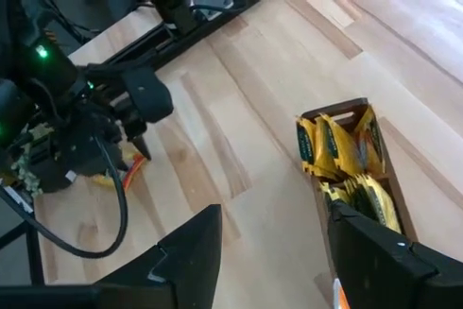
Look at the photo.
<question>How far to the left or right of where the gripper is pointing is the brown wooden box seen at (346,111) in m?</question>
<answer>right 0.09 m</answer>
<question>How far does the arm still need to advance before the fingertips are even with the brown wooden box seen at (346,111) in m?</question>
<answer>about 0.22 m</answer>
